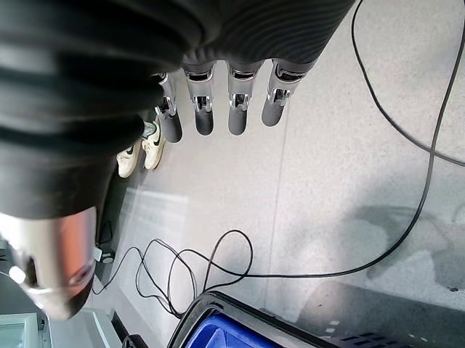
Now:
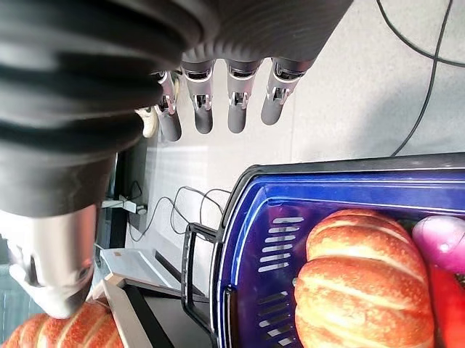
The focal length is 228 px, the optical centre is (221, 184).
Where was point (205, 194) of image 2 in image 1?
[178, 254]
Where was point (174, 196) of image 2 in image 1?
[145, 248]
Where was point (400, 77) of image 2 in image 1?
[393, 166]
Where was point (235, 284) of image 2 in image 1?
out of view
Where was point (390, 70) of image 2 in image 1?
[382, 156]
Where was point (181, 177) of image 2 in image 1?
[155, 228]
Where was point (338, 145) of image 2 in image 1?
[325, 227]
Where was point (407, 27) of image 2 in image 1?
[400, 114]
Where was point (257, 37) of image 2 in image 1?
on the gripper
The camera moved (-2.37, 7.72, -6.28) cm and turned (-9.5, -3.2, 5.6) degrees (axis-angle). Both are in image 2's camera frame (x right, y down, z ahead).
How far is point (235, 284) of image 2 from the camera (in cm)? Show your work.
Match in image 1: out of view, so can't triangulate
Depth by eye ~ 28.7 cm
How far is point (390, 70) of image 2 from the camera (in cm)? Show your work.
Match in image 1: (382, 156)
Lens distortion: small
Corrected for the turn = (382, 156) rotated by (9.5, 3.2, -5.6) degrees = (404, 96)
Shift in y = 96 - 70 = 26 px
Pixels from centre = 96 - 184 = -88 px
Depth = (focal length * move down - pixels from centre * move ahead) / shift = (228 * 7.72 - (-88) * (-6.28)) / 26 = (1760.16 - 552.64) / 26 = 1207.52 / 26 = 46.4 cm
